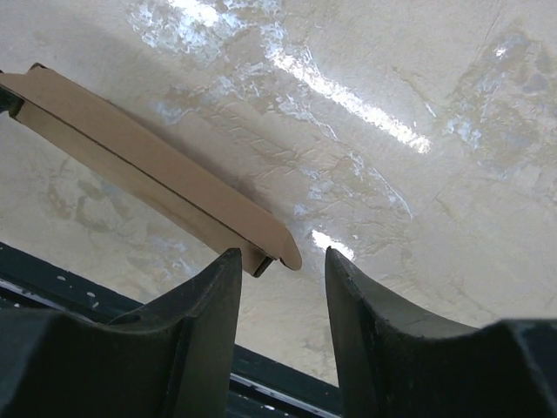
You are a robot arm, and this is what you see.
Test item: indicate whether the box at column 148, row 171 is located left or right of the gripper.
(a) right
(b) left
b
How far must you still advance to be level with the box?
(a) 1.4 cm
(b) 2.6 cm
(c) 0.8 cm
b
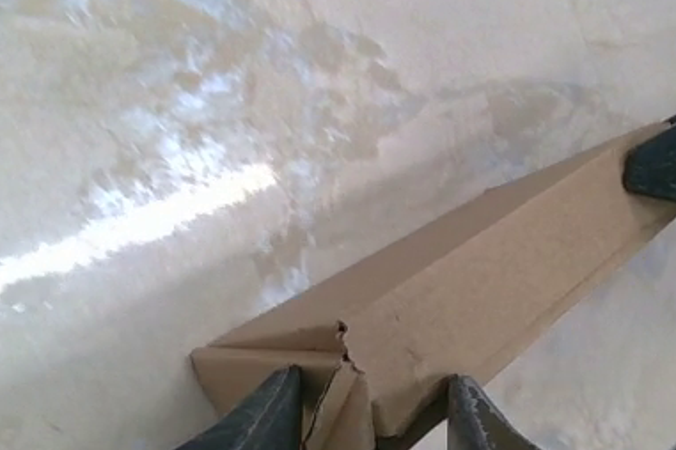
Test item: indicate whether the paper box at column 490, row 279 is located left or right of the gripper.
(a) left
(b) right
b
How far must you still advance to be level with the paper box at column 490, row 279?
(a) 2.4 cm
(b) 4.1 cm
a
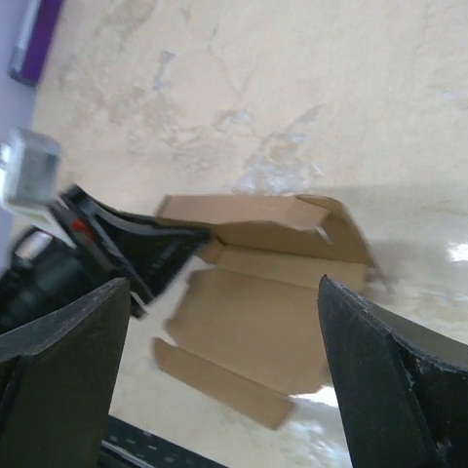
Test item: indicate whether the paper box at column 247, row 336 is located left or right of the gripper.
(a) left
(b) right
b
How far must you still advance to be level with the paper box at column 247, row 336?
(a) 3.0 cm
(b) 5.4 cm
b
